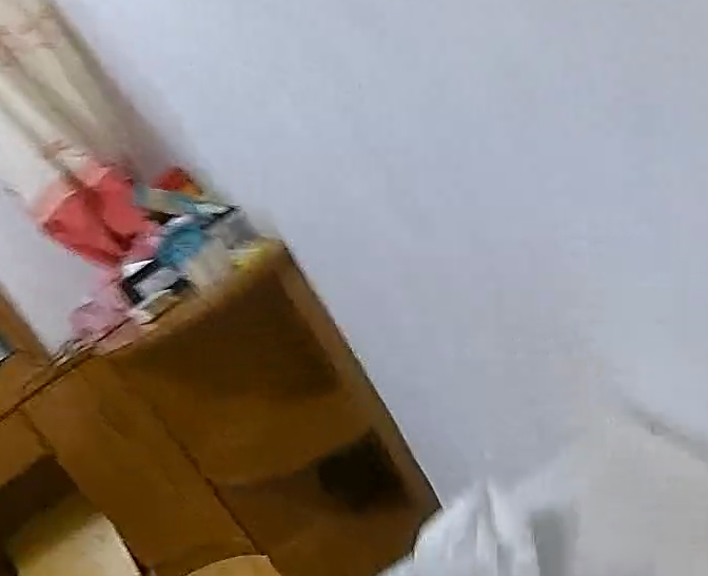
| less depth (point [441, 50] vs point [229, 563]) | point [441, 50] |
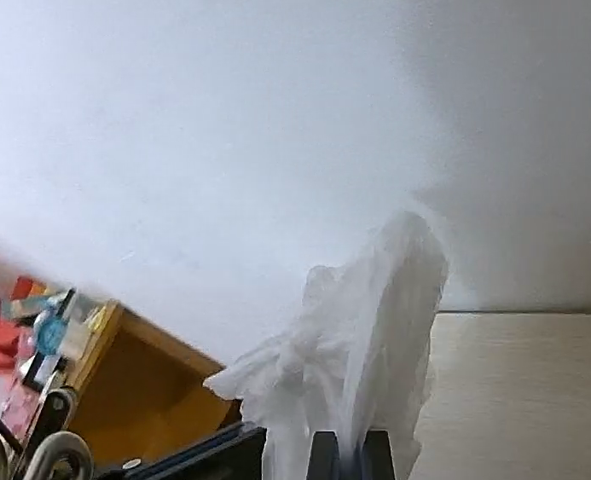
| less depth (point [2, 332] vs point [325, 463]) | point [325, 463] |
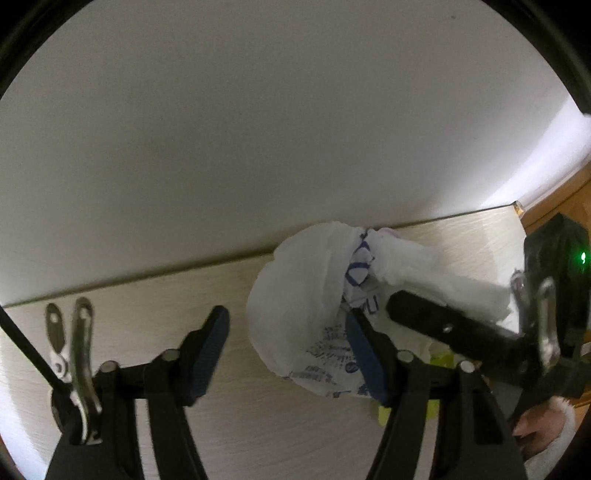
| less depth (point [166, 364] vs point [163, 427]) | point [163, 427] |
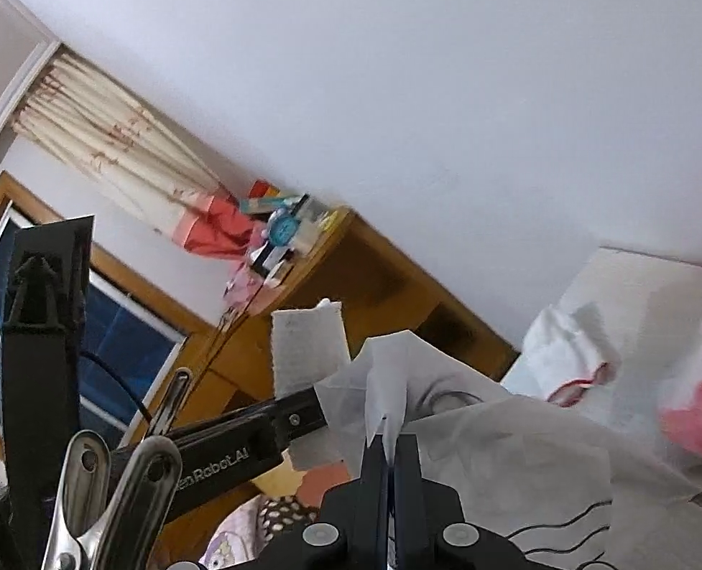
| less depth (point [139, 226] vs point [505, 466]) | point [505, 466] |
